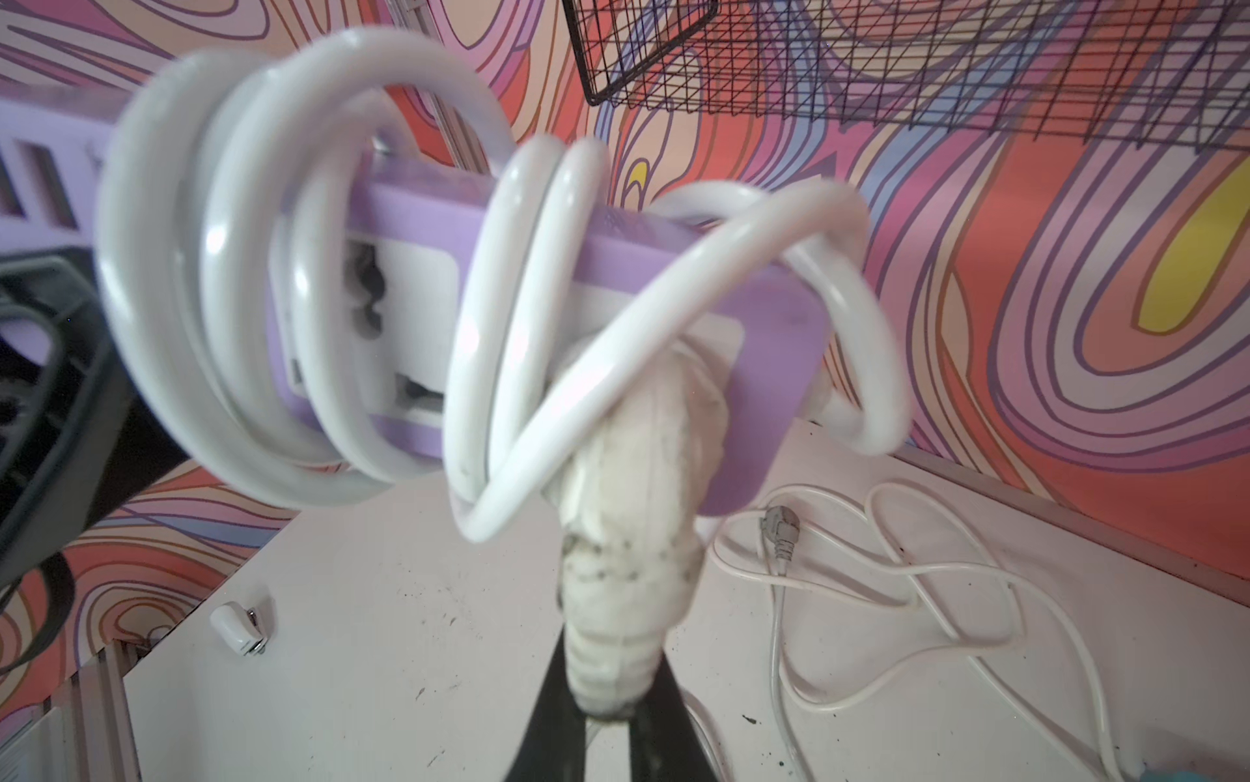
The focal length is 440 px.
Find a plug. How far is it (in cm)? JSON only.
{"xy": [778, 522], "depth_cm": 44.3}
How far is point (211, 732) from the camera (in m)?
0.449
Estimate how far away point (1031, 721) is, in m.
0.327
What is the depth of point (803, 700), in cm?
36.2
